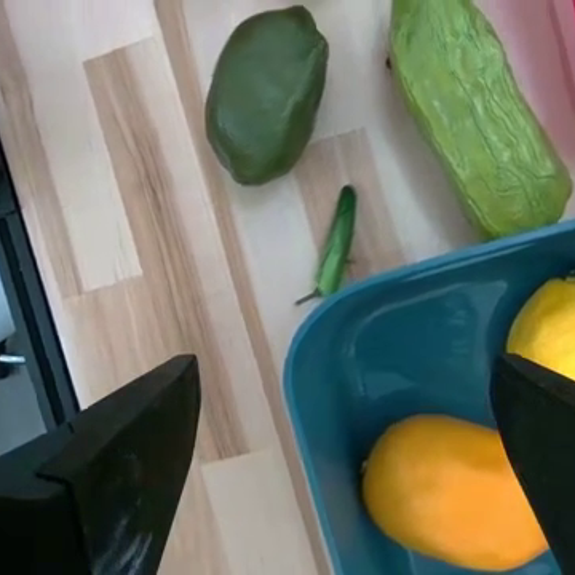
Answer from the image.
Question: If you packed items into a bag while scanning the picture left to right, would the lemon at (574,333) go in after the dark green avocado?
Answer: yes

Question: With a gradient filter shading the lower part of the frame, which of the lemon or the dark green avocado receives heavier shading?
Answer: the lemon

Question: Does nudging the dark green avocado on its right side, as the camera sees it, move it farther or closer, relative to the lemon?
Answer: farther

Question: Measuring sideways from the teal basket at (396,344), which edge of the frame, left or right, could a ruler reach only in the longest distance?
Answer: left

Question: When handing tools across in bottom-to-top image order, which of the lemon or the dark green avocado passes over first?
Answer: the lemon

